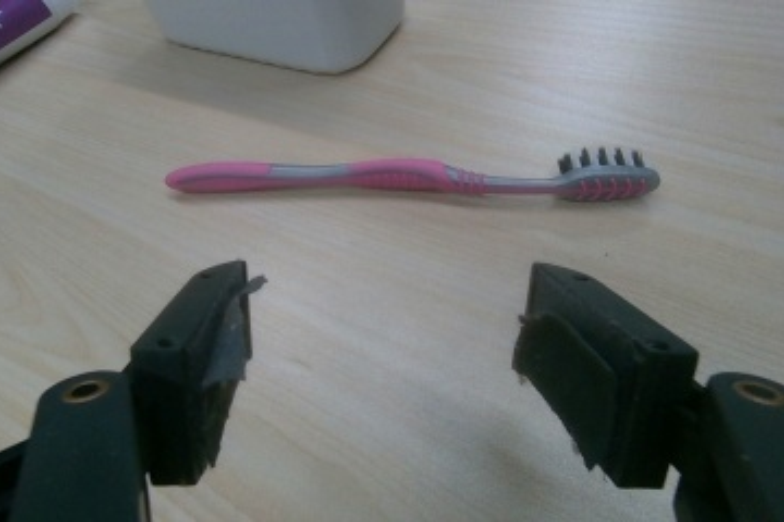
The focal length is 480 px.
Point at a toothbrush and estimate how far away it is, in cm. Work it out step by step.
Position in the image: (406, 175)
Endpoints: (168, 175), (658, 175)
Size in the image = 658 - 168 = 490 px
Real size ≈ 18.6 cm
Depth = focal length * real size / size in the image = 480 * 18.6 / 490 = 18.2 cm
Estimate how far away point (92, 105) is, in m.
0.261
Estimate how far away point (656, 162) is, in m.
0.172
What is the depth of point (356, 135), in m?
0.208
